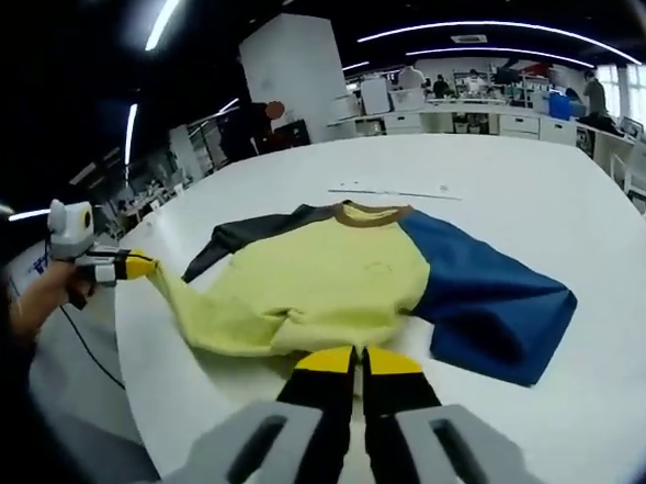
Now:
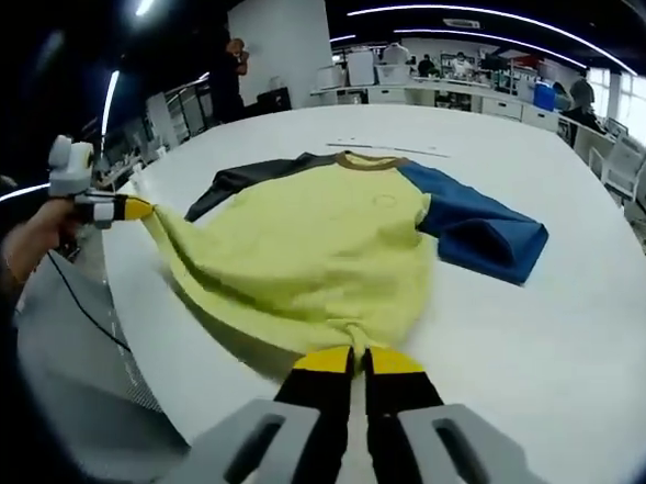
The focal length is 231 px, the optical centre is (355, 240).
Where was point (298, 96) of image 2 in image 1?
[316, 127]
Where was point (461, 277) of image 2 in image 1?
[453, 383]
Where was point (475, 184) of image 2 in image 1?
[488, 238]
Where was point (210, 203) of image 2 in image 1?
[207, 261]
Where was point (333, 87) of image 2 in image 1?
[350, 117]
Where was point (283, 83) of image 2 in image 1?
[299, 116]
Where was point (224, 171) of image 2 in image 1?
[220, 227]
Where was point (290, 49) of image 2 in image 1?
[303, 81]
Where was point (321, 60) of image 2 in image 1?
[335, 91]
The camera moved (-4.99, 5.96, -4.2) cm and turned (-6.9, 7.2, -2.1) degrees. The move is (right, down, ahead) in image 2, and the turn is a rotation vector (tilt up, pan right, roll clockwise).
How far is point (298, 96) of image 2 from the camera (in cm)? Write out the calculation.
In image 1: (316, 127)
Lens distortion: too large to triangulate
Depth by eye ≈ 245.2 cm
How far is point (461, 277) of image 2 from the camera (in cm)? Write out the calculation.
In image 1: (453, 383)
Lens distortion: too large to triangulate
Depth by eye ≈ 20.7 cm
